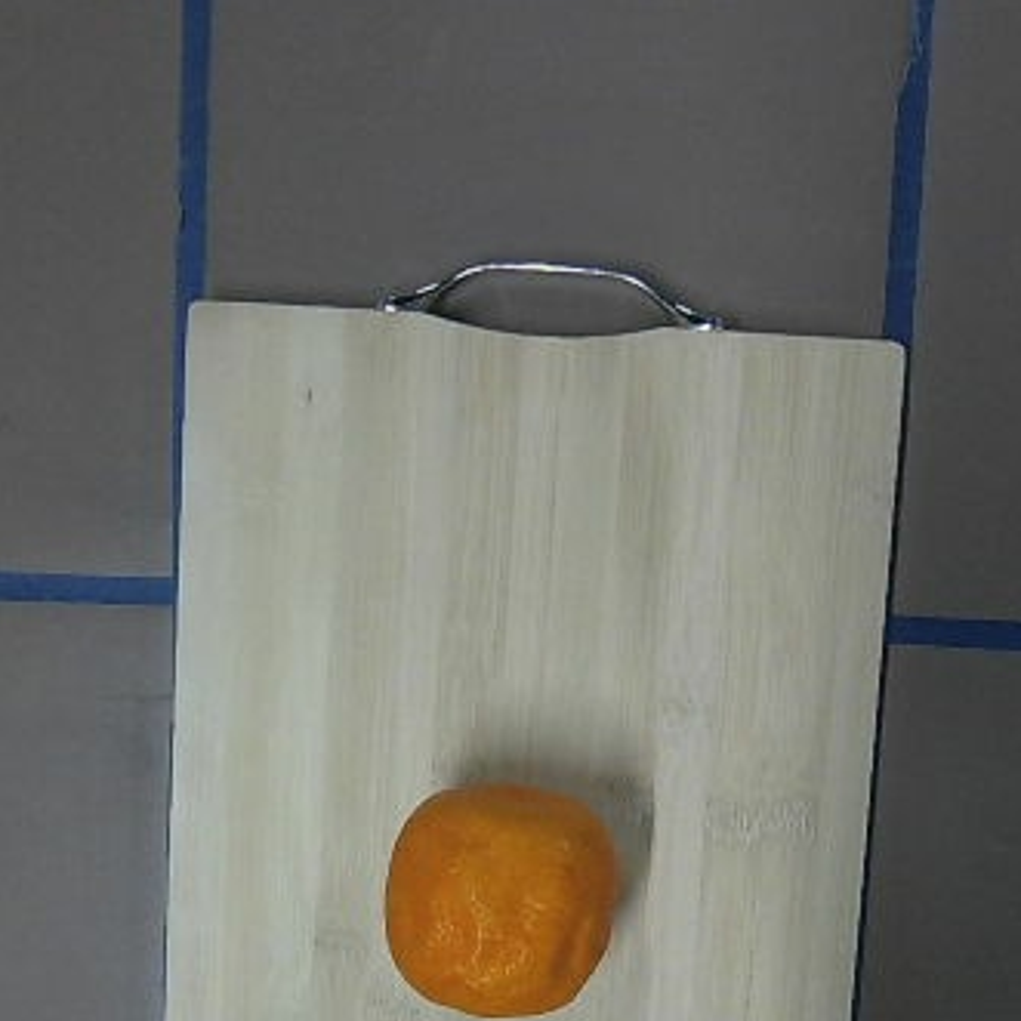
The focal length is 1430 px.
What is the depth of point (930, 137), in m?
0.47
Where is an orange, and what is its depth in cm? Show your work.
Pixel: (501, 902)
Edge pixels: (389, 863), (619, 921)
Apparent size = sqrt((619 - 389)^2 + (921 - 863)^2) = 237 px
Physical size: about 7.5 cm
Distance = focal length * physical size / apparent size = 1430 * 7.5 / 237 = 45.3 cm
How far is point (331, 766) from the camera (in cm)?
49.7
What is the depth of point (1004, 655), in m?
0.49
